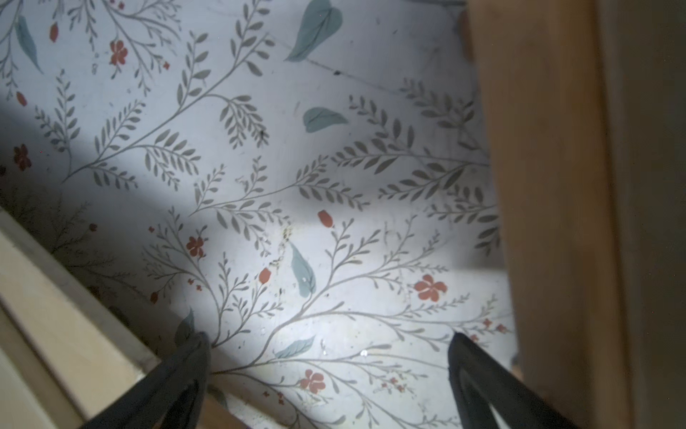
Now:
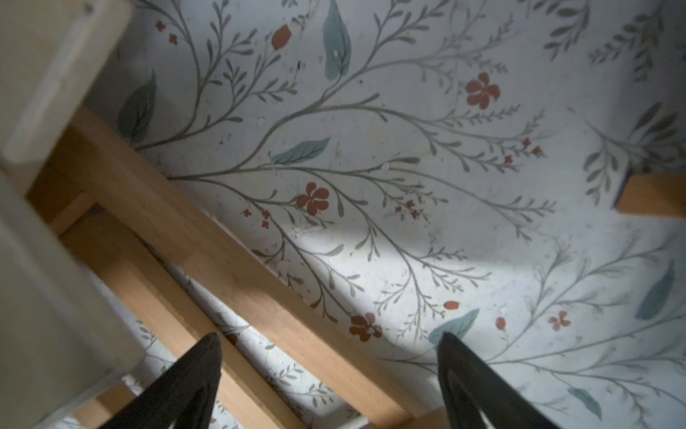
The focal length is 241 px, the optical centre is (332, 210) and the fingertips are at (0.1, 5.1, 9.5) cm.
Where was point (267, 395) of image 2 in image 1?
out of view
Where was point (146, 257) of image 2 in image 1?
out of view
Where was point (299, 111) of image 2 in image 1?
[287, 320]
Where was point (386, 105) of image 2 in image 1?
[351, 309]
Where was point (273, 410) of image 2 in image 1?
out of view
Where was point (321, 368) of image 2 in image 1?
out of view
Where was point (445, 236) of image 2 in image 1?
[434, 405]
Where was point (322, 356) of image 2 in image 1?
out of view
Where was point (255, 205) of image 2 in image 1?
[271, 388]
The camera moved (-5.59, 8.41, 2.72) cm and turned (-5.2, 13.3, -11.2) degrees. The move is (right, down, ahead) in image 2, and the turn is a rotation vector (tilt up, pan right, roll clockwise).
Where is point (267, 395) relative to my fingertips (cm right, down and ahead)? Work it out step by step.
Match in image 1: out of view, so can't triangulate
Estimated depth ≈ 14.2 cm
Right of the camera ≈ -3.8 cm
Down from the camera ≈ 10.2 cm
From the fingertips = (right, down, depth) − fingertips = (-3.8, 10.2, 14.2) − (0.1, 5.1, 9.5) = (-3.9, 5.1, 4.7) cm
Between the fingers? no
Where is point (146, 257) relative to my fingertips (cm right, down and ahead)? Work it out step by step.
Match in image 1: out of view, so can't triangulate
Estimated depth ≈ 12.1 cm
Right of the camera ≈ -9.4 cm
Down from the camera ≈ 2.2 cm
From the fingertips = (right, down, depth) − fingertips = (-9.4, 2.2, 12.1) − (0.1, 5.1, 9.5) = (-9.5, -2.9, 2.6) cm
Between the fingers? no
